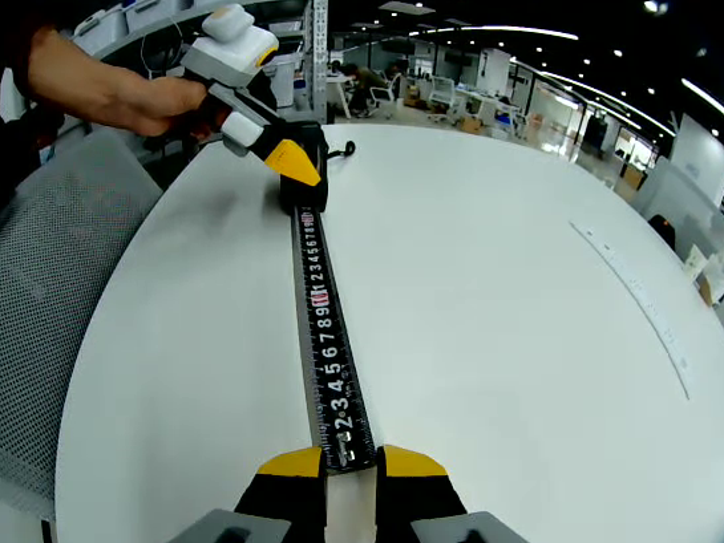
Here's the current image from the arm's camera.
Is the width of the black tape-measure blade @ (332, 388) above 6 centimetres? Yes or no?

no

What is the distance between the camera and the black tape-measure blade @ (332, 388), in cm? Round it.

13

